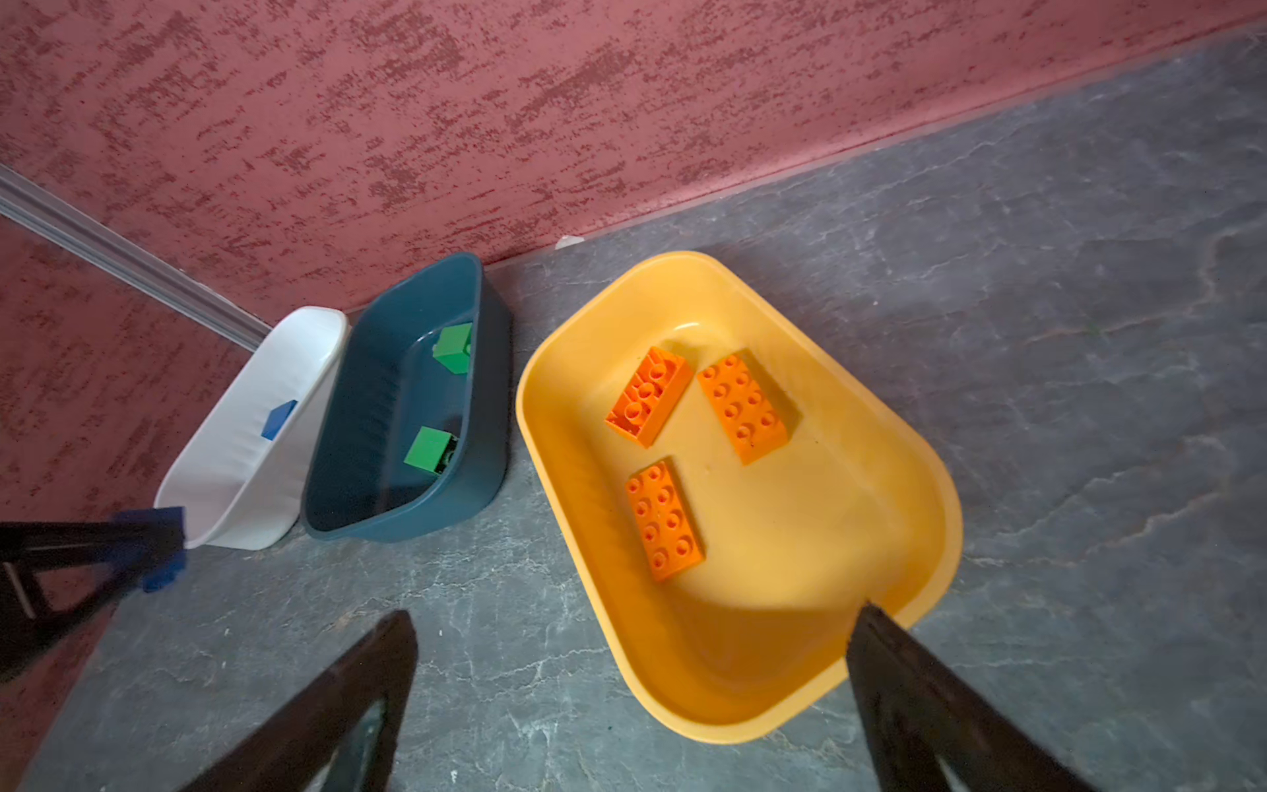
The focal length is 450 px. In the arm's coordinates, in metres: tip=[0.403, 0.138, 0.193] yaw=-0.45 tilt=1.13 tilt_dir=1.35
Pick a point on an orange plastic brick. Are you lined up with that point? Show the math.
Orange plastic brick: at (653, 391)
Spot straight below the gripper: (768, 680)
Offset right in the picture ≈ -0.046 m
Offset up in the picture ≈ 0.161 m
Picture right, in the arm's axes = (cos(yaw), sin(yaw)) = (cos(-0.45), sin(-0.45)) = (0.900, -0.435)
Picture up, in the arm's axes = (-sin(yaw), cos(yaw)) = (0.435, 0.900)
Move = offset right × picture right + offset up × picture up = -0.046 × (0.900, -0.435) + 0.161 × (0.435, 0.900) = (0.029, 0.165) m
New position = tip + move = (0.403, 0.138) + (0.029, 0.165) = (0.432, 0.303) m
Length of the move = √(0.029² + 0.165²) = 0.168 m
Lined up (within 0.02 m)? 0.168 ≥ 0.02, so no
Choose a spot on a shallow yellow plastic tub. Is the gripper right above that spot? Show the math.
Shallow yellow plastic tub: at (829, 526)
Spot straight below the gripper: (768, 680)
Offset right in the picture ≈ 0.044 m
Offset up in the picture ≈ 0.067 m
Picture right, in the arm's axes = (cos(yaw), sin(yaw)) = (cos(-0.45), sin(-0.45)) = (0.900, -0.435)
Picture up, in the arm's axes = (-sin(yaw), cos(yaw)) = (0.435, 0.900)
Move = offset right × picture right + offset up × picture up = 0.044 × (0.900, -0.435) + 0.067 × (0.435, 0.900) = (0.069, 0.041) m
New position = tip + move = (0.403, 0.138) + (0.069, 0.041) = (0.472, 0.179) m
Length of the move = √(0.069² + 0.041²) = 0.080 m
Lined up (within 0.02 m)? 0.080 ≥ 0.02, so no
